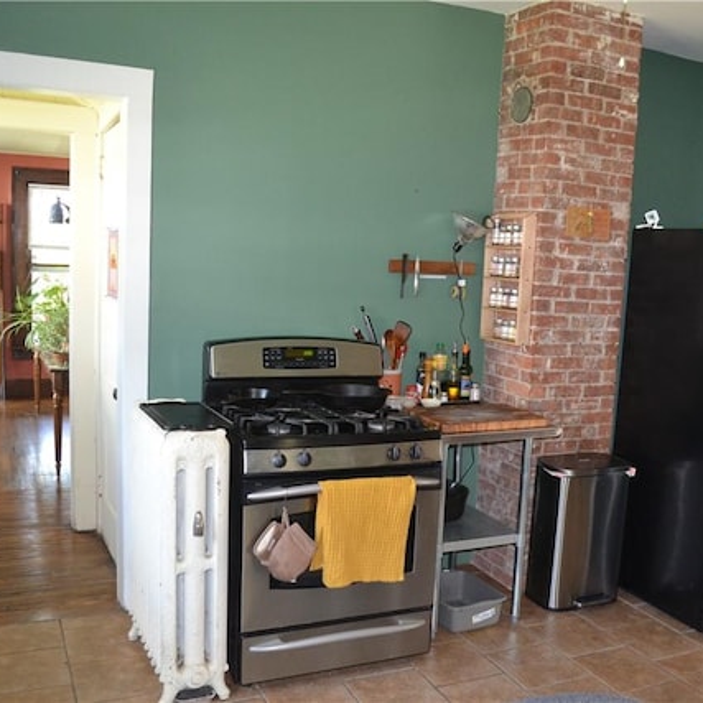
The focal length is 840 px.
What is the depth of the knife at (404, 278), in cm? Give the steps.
Opposite edges: (405, 253), (400, 298)
Real span across the line of sight ≈ 20.7 cm
Span in pixels = √((405 − 400)² + (298 − 253)²) = 45 px
Depth = focal length × real span / span in pixels = 840 × 20.7 / 45 = 386.4 cm
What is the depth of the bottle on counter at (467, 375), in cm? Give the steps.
Opposite edges: (465, 342), (467, 400)
Real span across the line of sight ≈ 27.6 cm
Span in pixels = √((467 − 465)² + (400 − 342)²) = 58 px
Depth = focal length × real span / span in pixels = 840 × 27.6 / 58 = 399.7 cm
